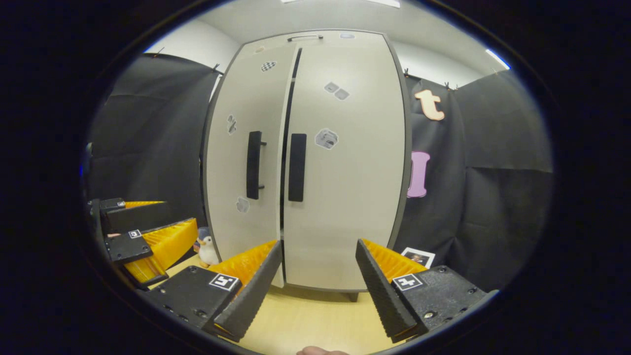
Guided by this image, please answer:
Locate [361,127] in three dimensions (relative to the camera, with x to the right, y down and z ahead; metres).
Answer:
(0.091, -0.123, 0.296)

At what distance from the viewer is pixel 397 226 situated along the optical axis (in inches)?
12.53

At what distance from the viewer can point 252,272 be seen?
0.085 metres

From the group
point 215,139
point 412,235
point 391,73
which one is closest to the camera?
point 391,73

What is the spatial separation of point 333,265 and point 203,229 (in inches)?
22.62

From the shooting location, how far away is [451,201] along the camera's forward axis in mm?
718

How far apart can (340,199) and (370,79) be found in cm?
31.9

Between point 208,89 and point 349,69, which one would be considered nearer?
point 349,69

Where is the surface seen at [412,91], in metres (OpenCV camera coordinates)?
(0.617, -0.654, 0.715)

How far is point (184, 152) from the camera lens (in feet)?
2.001

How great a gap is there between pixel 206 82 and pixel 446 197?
5.668ft

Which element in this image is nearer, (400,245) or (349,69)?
(349,69)

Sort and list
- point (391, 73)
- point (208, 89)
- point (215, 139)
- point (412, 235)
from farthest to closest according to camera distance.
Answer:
point (412, 235), point (208, 89), point (215, 139), point (391, 73)

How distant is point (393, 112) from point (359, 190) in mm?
208

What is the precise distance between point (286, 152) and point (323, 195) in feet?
0.412

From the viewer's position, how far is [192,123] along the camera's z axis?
2.031 feet

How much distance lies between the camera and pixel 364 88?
0.280m

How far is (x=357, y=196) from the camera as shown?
0.318 m

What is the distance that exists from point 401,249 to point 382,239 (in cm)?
80.0

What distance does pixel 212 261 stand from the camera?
1.676 ft

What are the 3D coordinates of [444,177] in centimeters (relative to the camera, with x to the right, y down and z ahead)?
(77.6, -2.5, 72.4)

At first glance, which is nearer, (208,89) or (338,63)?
(338,63)

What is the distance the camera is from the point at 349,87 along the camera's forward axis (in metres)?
0.282
